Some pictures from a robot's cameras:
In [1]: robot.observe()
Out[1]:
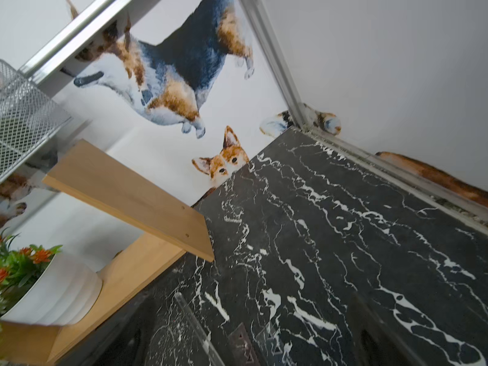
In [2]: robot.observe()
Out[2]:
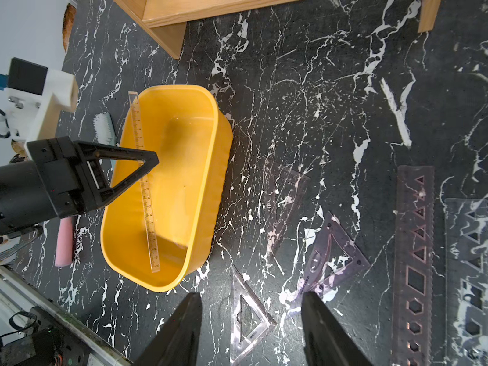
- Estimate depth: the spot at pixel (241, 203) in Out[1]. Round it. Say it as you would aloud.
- Fifty centimetres
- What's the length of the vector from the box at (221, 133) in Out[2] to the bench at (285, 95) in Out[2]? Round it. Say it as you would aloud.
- Ten centimetres
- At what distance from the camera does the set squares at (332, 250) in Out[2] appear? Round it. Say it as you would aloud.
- Twenty-three centimetres
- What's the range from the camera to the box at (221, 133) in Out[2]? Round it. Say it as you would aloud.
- Twenty-six centimetres
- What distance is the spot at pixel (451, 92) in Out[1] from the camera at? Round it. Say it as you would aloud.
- Twenty centimetres
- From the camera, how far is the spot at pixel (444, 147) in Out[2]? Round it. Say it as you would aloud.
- Twenty centimetres
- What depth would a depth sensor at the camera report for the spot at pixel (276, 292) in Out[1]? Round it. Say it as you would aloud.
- Thirty-two centimetres
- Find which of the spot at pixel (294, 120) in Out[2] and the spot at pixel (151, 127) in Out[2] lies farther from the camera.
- The spot at pixel (151, 127) in Out[2]
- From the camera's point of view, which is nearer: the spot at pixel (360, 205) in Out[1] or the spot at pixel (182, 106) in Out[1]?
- The spot at pixel (360, 205) in Out[1]
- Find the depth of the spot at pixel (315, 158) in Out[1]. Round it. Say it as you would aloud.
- Forty-five centimetres
